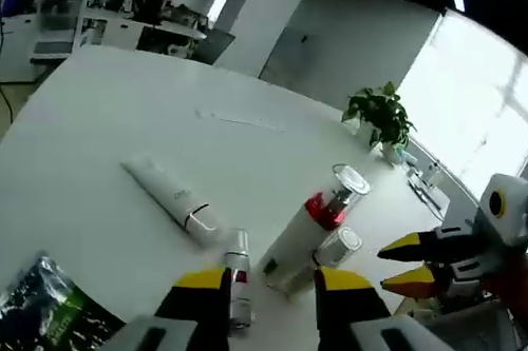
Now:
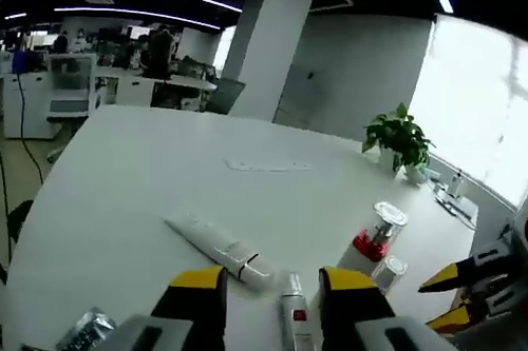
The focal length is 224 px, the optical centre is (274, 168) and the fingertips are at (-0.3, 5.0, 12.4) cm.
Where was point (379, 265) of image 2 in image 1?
[332, 234]
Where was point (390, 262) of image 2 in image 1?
[343, 235]
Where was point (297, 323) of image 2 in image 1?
[238, 285]
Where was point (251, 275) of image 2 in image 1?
[197, 227]
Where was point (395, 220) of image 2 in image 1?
[355, 187]
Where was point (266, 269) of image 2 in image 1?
[212, 222]
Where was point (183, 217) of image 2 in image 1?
[140, 161]
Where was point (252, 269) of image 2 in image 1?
[198, 221]
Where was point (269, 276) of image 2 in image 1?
[215, 231]
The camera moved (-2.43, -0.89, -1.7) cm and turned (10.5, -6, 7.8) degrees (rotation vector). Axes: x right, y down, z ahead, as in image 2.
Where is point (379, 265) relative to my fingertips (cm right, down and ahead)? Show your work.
In image 1: (332, 234)
Lens distortion: too large to triangulate
Estimated depth ≈ 20.2 cm
Right of the camera ≈ 11.1 cm
Down from the camera ≈ 10.2 cm
Offset = (right, down, depth) - fingertips = (11.1, 10.2, 20.2) - (-0.3, 5.0, 12.4) = (11.4, 5.2, 7.8) cm
Is that point where the fingertips would close? no
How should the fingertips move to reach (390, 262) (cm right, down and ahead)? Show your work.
In image 1: (343, 235)
Lens distortion: too large to triangulate
Estimated depth ≈ 19.2 cm
Right of the camera ≈ 11.8 cm
Down from the camera ≈ 9.7 cm
Offset = (right, down, depth) - fingertips = (11.8, 9.7, 19.2) - (-0.3, 5.0, 12.4) = (12.1, 4.7, 6.8) cm
Is that point where the fingertips would close? no
